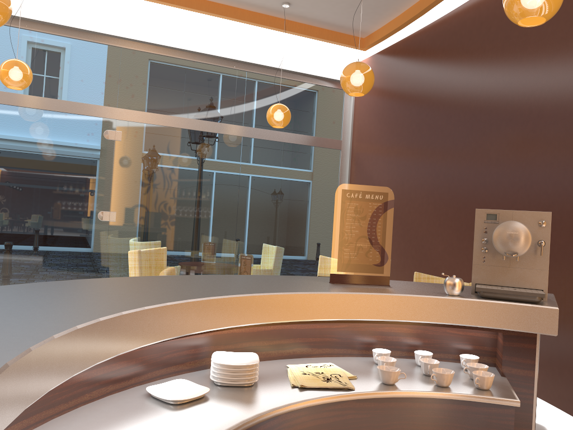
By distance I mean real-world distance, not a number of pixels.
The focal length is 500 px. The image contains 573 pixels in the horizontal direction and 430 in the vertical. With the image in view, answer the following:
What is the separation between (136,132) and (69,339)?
563 cm

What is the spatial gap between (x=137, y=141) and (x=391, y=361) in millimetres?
5179

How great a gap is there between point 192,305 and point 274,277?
0.74 m

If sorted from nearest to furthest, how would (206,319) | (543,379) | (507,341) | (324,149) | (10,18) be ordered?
(206,319) → (507,341) → (543,379) → (10,18) → (324,149)

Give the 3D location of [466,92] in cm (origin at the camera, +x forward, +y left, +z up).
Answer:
(513, -186, 126)

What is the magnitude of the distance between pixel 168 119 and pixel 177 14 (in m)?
1.30

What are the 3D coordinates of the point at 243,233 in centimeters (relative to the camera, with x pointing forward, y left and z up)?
(679, 59, -26)

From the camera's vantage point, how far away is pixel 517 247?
1850mm

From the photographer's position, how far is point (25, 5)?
5.66m

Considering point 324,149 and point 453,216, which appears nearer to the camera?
point 453,216

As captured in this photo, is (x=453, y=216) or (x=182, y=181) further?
(x=182, y=181)

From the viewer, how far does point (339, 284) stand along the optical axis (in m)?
2.01

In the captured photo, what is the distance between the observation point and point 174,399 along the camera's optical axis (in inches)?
52.5

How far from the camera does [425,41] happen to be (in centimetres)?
589

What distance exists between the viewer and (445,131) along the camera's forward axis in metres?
5.43

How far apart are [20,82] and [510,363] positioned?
487 cm

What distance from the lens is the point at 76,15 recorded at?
587 centimetres

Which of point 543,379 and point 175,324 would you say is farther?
point 543,379

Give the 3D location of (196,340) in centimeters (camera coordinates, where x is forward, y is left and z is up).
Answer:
(165, 30, -42)

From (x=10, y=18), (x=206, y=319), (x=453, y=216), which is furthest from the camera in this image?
(x=10, y=18)

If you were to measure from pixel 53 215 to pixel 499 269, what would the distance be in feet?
17.5

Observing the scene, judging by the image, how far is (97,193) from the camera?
6.05 metres

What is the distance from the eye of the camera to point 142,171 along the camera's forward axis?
20.6 ft
